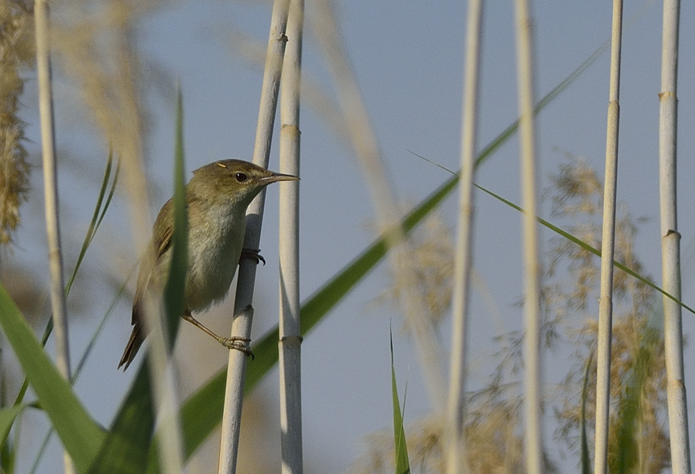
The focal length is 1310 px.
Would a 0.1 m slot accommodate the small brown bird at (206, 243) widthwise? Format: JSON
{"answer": true}

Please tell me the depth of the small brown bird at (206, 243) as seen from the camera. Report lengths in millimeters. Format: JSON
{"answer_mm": 591}

